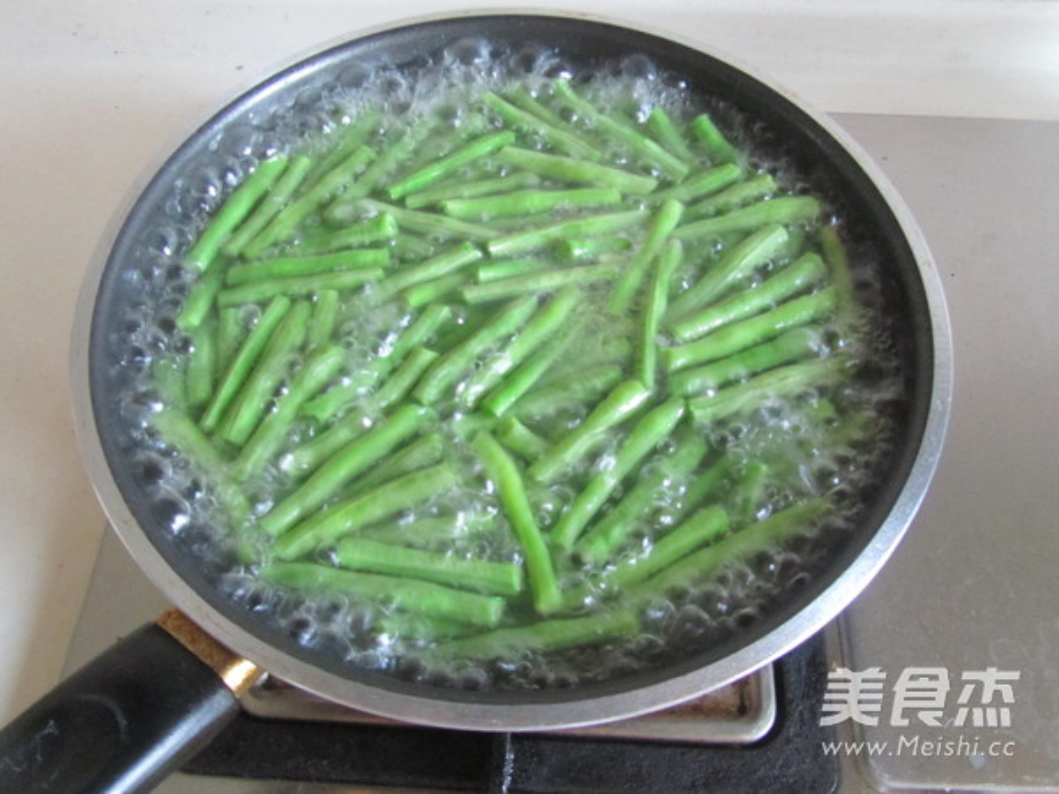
The pan rim @ [544, 710] is approximately 23.6 centimeters in width.
The span of the green bean piece @ [390, 591] from edge to edge is 0.8 centimeters.
The green bean piece @ [390, 591] and the pan rim @ [544, 710] sit about 7.1 centimeters from each other.
